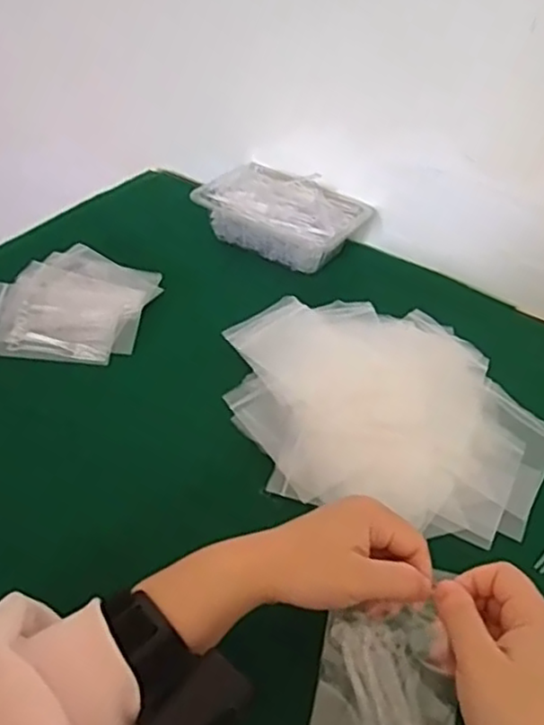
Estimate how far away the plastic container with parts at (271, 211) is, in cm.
80.0
